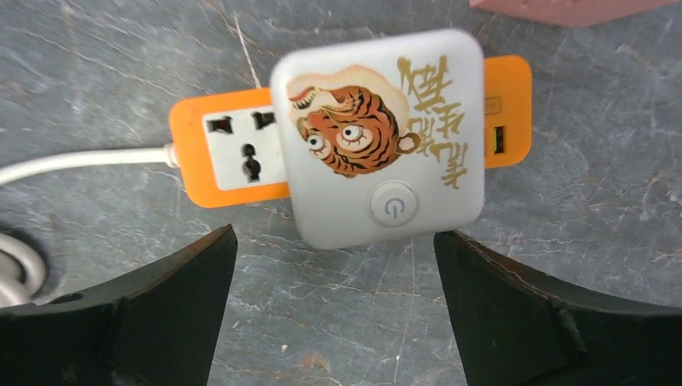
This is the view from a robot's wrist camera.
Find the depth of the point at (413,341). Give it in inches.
around 8.7 inches
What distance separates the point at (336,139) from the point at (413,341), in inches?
around 6.9 inches
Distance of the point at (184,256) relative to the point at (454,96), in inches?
around 3.6 inches
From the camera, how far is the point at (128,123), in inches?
around 6.9 inches
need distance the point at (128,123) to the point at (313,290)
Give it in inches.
around 5.3 inches
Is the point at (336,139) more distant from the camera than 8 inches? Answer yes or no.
no
